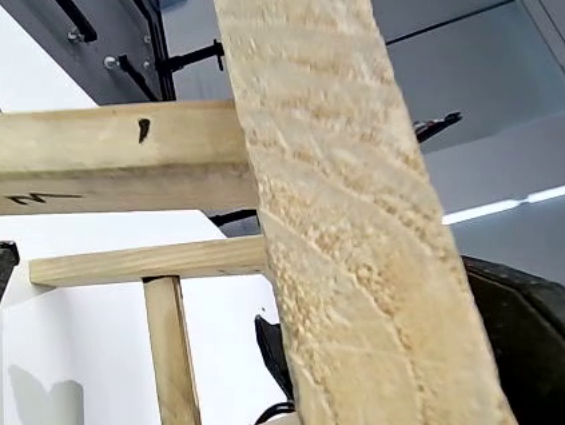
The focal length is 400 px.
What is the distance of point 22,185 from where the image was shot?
0.096m

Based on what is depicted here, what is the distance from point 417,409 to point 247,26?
0.077 meters

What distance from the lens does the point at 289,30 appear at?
8.5 centimetres

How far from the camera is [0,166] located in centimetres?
9.2

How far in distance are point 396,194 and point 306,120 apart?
0.021 metres

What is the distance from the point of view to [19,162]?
9.2cm

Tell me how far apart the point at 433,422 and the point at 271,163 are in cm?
4.9

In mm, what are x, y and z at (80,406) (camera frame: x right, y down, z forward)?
(-138, 134, 260)

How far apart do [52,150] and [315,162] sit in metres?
0.064

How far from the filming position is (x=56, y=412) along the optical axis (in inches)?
9.37

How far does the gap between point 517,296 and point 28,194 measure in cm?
11.1

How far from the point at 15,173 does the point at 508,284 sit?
106 mm

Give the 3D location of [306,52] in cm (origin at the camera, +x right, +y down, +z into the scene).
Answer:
(0.4, -3.2, 8.3)

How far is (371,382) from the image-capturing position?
0.205 ft

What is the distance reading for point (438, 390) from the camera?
6.4 cm

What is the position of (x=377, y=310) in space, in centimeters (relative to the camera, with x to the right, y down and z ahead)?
(1.5, 1.6, 6.7)

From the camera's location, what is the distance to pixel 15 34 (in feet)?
1.110

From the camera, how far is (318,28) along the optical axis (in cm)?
8.4
